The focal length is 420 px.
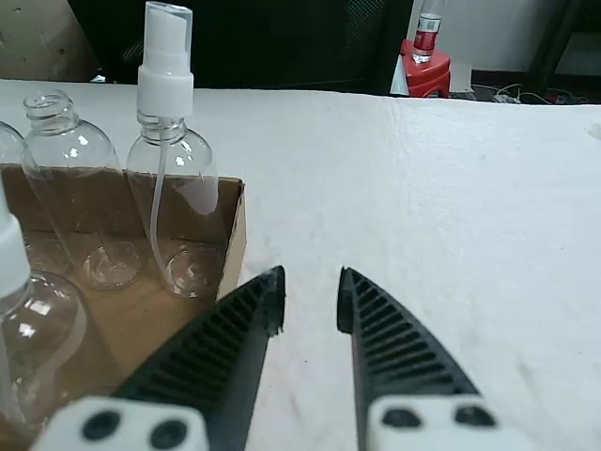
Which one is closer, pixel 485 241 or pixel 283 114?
pixel 485 241

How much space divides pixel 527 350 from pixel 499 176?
0.210 metres

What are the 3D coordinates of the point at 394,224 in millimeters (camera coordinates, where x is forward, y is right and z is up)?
(372, 77, 2)

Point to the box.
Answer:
[233, 238]

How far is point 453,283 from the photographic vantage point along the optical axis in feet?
1.060

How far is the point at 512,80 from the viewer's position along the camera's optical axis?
6.571 ft

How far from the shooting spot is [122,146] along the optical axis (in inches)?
18.11

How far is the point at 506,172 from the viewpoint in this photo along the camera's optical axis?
0.443m

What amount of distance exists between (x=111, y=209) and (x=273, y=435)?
170mm

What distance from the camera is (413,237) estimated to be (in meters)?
0.360

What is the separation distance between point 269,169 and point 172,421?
1.190 feet

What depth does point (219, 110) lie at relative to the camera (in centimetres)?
51.2

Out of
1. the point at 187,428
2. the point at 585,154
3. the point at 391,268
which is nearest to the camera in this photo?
the point at 187,428

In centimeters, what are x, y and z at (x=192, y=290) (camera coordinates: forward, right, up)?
(30.0, -8.2, -4.6)

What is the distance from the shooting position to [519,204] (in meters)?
0.403

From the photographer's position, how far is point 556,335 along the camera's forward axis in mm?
295

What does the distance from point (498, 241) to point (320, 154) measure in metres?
0.194

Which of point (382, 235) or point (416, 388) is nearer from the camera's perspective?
point (416, 388)
